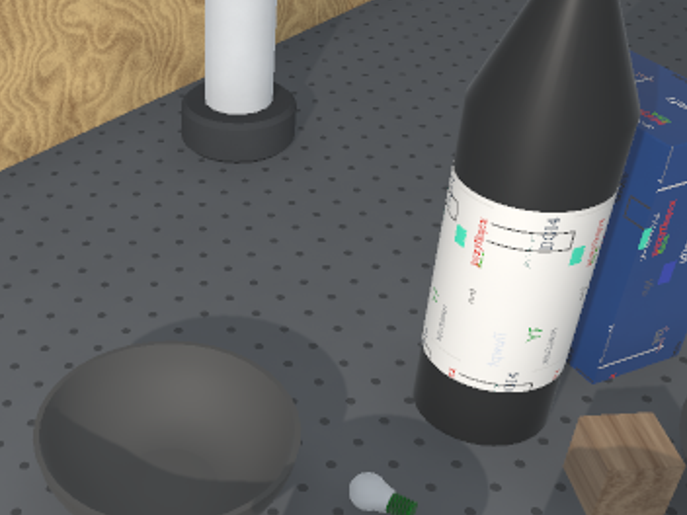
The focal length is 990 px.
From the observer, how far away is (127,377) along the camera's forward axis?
537mm

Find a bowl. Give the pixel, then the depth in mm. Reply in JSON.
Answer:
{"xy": [166, 443], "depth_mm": 534}

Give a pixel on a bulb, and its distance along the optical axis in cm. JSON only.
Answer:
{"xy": [379, 496], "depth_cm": 50.4}

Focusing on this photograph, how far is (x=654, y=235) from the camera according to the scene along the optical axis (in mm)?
560

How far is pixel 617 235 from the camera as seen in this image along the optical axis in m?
0.569

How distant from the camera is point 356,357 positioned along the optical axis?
0.616 m

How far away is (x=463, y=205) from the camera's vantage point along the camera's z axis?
1.637ft

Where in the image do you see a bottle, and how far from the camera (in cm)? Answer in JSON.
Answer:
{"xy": [535, 176], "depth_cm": 46.9}
